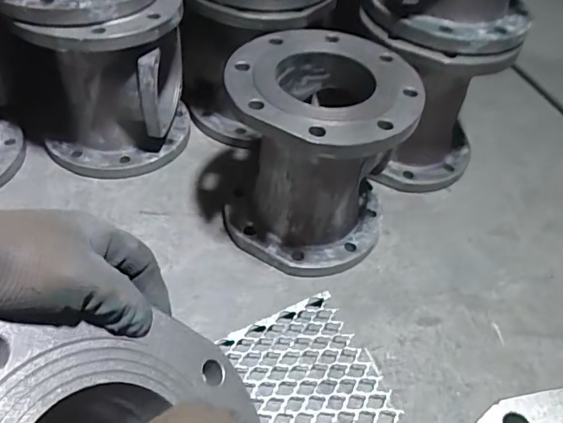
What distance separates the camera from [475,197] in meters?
0.841

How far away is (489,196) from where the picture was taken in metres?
0.843

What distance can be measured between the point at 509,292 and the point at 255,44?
19.62 inches

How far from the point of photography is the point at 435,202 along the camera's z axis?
83.4 cm

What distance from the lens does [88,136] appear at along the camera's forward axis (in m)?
0.812

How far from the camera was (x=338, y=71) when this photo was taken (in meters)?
0.669

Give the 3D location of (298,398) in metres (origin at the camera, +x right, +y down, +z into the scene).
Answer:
(0.020, 0.220, 0.592)

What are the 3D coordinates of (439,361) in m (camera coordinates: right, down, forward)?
(0.202, 0.192, 0.641)

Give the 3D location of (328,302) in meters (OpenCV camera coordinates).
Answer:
(0.064, 0.125, 0.684)

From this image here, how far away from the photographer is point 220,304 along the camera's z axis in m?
0.668

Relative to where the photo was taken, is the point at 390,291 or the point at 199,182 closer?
the point at 390,291

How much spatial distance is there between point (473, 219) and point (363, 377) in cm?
34.8

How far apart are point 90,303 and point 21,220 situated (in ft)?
0.199

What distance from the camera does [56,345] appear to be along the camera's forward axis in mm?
289

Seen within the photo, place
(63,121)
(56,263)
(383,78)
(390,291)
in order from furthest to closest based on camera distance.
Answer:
1. (63,121)
2. (390,291)
3. (383,78)
4. (56,263)

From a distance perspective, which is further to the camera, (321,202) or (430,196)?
(430,196)

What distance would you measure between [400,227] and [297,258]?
195 mm

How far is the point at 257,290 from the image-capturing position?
69.5 cm

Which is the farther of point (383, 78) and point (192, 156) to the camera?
point (192, 156)

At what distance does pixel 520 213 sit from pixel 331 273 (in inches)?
13.87

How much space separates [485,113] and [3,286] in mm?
908

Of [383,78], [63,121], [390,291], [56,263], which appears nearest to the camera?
[56,263]

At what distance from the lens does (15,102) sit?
800mm
